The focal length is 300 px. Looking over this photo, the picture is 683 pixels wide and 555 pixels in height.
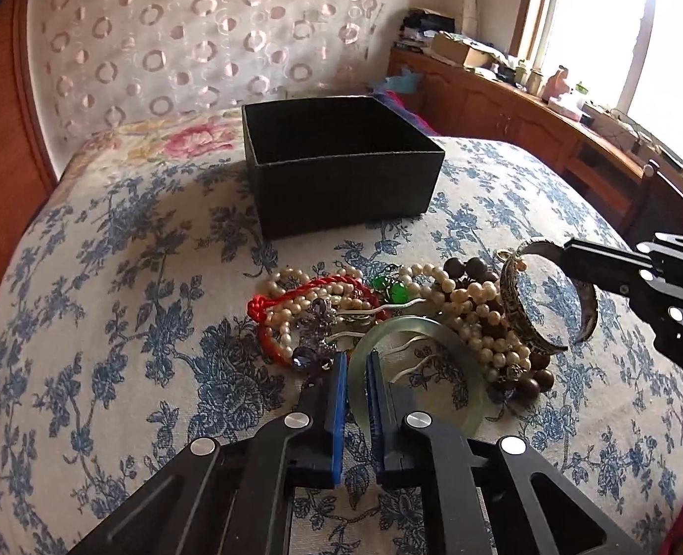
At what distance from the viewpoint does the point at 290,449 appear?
6.7 cm

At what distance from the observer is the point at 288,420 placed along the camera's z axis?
75mm

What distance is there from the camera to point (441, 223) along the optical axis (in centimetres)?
22.6

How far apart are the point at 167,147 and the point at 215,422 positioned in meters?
1.099

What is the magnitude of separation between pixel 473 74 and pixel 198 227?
5.481 feet

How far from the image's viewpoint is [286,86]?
1.731 metres

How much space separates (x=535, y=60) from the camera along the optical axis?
1.264 meters

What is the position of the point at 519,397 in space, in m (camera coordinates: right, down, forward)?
(0.096, 0.065, 0.136)

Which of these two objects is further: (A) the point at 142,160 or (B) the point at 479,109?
(B) the point at 479,109

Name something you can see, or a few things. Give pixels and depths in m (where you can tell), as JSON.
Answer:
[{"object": "pale green bangle", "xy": [422, 374]}, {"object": "floral bedspread", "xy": [110, 295], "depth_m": 0.158}, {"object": "black box", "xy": [343, 191], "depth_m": 0.187}]

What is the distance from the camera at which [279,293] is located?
0.544 feet

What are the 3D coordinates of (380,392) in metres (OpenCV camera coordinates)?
(0.012, 0.036, 0.090)

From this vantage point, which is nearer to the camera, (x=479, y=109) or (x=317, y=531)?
(x=317, y=531)

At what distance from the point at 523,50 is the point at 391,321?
2.116 meters

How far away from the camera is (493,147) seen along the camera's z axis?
14.28 inches

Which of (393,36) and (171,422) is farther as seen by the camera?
(393,36)

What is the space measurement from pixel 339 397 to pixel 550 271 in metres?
0.206

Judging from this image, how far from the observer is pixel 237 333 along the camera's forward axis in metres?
0.152
